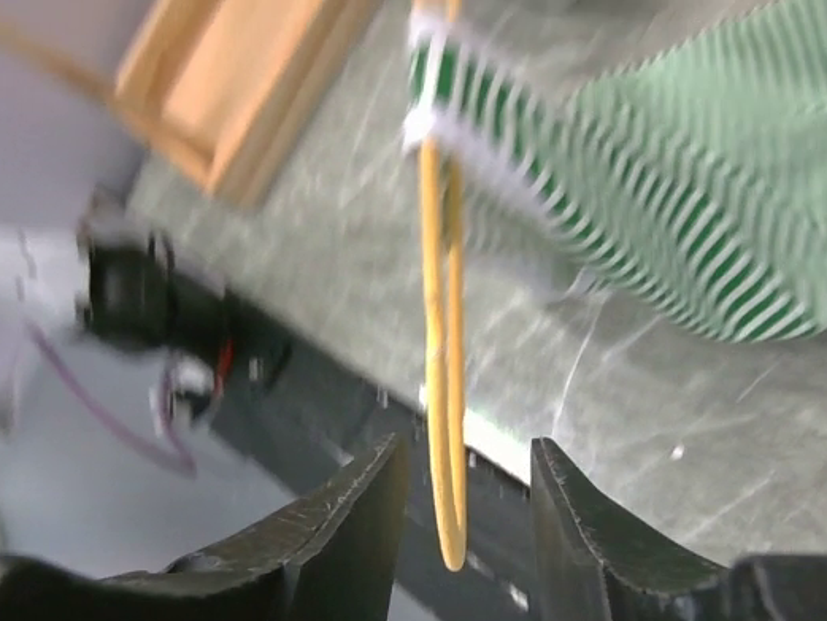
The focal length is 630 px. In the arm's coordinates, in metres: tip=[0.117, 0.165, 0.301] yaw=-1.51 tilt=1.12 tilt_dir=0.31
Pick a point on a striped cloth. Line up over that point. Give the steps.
Striped cloth: at (748, 180)
Going straight down, the gripper lands at: (685, 476)
Gap right in the picture: about 0.055 m
Gap up in the picture: about 0.169 m
Picture right, in the arm's axes = (cos(yaw), sin(yaw)) = (cos(-1.51), sin(-1.51)) = (0.061, -0.998)
Picture up, in the arm's axes = (-sin(yaw), cos(yaw)) = (0.998, 0.061)
Move = gap right * picture right + gap up * picture up = 0.055 * (0.061, -0.998) + 0.169 * (0.998, 0.061) = (0.172, -0.045) m
Goal = tip + move = (0.117, 0.165) + (0.172, -0.045) = (0.289, 0.120) m
Distance to move = sqrt(0.172^2 + (-0.045)^2) = 0.178 m
Lined up already (within 0.02 m)? 0.178 >= 0.02, so no
